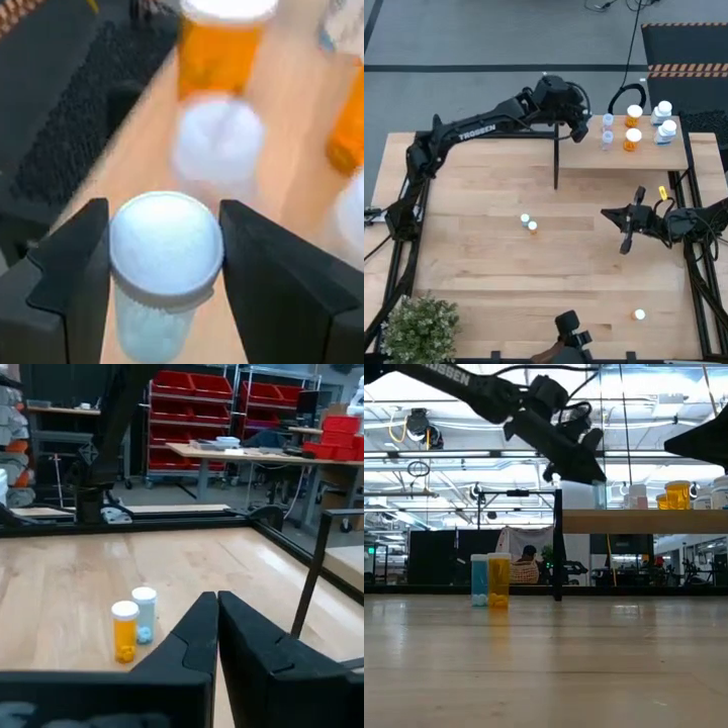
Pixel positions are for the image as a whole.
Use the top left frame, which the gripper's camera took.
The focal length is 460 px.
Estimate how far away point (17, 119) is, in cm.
157.1
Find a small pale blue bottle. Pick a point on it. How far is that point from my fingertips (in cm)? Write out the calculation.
Where the fingertips would meet: pixel (163, 225), depth ≈ 11.0 cm
Small pale blue bottle: pixel (159, 261), depth ≈ 9.4 cm
Forward = object depth - fingertip depth = 9.4 - 11.0 = -1.6 cm
Right of the fingertips ≈ -0.2 cm
Down from the fingertips ≈ 0.5 cm
Straight-line distance = √(forward² + right² + down²) = √((-1.6)² + (-0.2)² + 0.5²) = 1.7 cm
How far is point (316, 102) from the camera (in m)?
0.25
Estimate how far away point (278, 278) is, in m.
0.07
